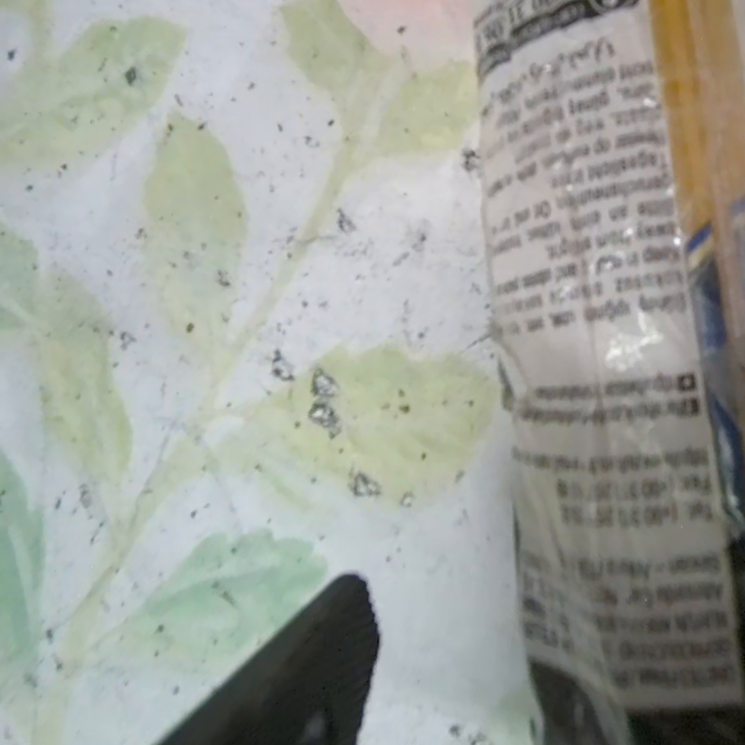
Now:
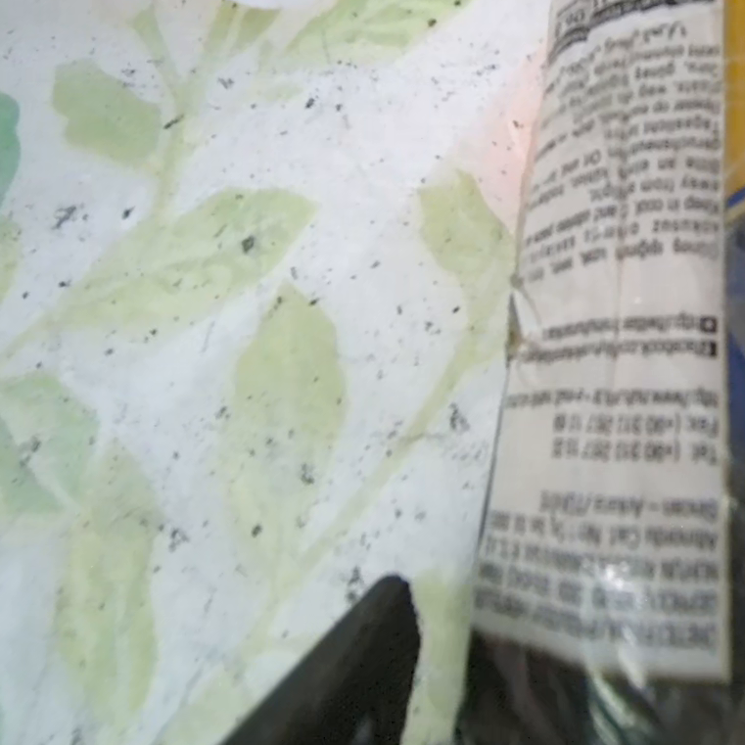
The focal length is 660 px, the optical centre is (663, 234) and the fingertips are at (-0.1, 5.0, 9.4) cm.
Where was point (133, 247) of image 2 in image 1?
[26, 87]
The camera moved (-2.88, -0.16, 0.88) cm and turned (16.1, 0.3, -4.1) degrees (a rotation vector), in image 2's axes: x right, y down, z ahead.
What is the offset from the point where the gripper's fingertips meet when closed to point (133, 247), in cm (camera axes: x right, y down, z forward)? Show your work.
Match in image 1: (26, 87)
Lens distortion: small
Without the rotation = (26, 87) rotated by (-16.1, -0.3, 4.1) degrees = (45, 231)
Disparity in x = 45 - 133 = -88 px
Pixels from centre = 45 - 663 = -618 px
Depth = (focal length · move right - pixels from centre · move ahead) / disparity = (660 · (-2.88) - (-618) · 0.88) / (-88) = (-1900.8 - (-543.84)) / (-88) = -1356.96 / (-88) = 15.4 cm
Right of the camera = (x - centre x) · depth / focal length = (133 - 663) · 15.4 / 660 = -12.4 cm
Down from the camera = (y - centre y) · depth / focal length = (247 - 234) · 15.4 / 660 = 0.3 cm
Offset = (right, down, depth) - fingertips = (-12.4, 0.3, 15.4) - (-0.1, 5.0, 9.4) = (-12.3, -4.7, 6.0) cm
Between the fingers? no
